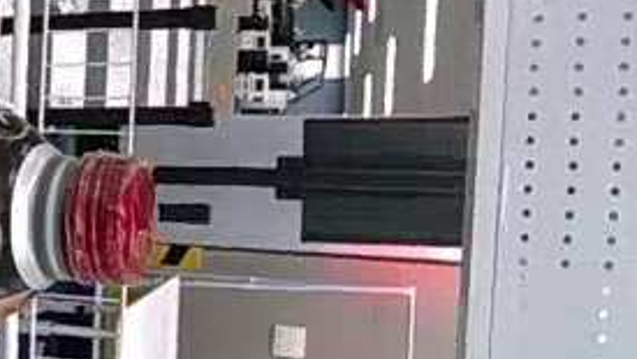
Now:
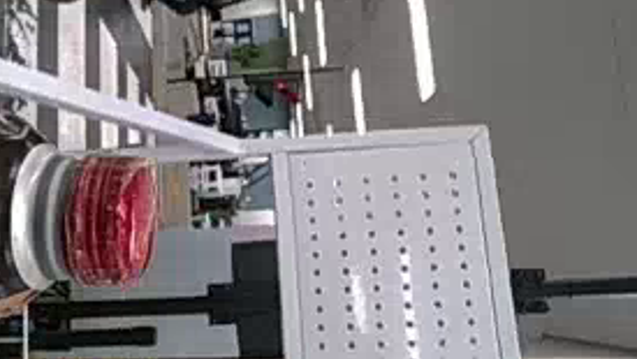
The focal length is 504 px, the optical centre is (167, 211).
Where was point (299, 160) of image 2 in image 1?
out of view
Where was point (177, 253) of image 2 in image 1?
[235, 134]
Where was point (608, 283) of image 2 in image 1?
out of view
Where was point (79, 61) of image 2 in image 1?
out of view
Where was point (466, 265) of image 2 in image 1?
out of view
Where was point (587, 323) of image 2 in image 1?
out of view
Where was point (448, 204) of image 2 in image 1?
out of view
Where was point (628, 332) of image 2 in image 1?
out of view
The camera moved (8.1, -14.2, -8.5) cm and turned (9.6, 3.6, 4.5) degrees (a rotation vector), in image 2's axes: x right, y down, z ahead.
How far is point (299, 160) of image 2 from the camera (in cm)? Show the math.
Same point in image 1: out of view, so can't triangulate
Estimated depth: about 46.1 cm
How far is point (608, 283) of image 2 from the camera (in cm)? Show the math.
Same point in image 1: out of view, so can't triangulate
Estimated depth: about 119.1 cm
